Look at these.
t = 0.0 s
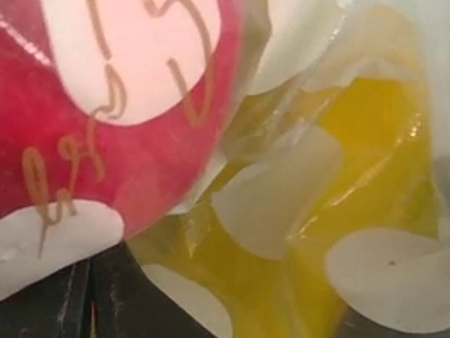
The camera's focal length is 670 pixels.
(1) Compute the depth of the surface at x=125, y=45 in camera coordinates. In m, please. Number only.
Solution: 0.085
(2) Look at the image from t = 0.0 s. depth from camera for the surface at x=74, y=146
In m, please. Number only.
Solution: 0.083
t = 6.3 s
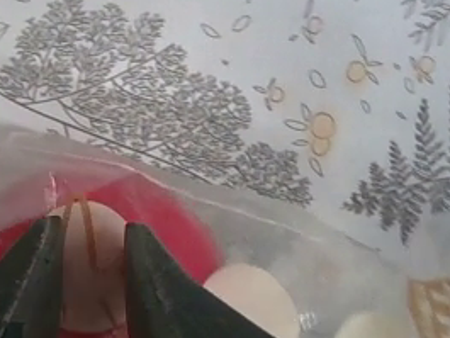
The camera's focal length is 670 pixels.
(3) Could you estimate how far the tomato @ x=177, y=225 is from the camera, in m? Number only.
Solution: 0.168
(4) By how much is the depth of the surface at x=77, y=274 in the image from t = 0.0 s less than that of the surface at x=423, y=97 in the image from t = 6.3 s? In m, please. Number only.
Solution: 0.175
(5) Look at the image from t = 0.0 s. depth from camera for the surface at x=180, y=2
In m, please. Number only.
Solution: 0.091
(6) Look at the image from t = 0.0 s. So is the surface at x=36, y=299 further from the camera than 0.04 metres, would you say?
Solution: Yes.
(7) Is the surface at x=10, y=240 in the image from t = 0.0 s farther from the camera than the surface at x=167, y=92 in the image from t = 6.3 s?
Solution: No.
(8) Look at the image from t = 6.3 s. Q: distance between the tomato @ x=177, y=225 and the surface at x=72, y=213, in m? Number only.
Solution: 0.027
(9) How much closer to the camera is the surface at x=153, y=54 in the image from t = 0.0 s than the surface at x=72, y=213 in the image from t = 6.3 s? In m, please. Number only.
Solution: 0.071
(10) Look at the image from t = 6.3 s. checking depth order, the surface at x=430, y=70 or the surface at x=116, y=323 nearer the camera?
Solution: surface at x=116, y=323
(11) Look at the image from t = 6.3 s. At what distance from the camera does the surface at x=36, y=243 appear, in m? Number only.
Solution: 0.122
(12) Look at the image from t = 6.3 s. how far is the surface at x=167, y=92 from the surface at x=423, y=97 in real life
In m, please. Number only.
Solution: 0.112
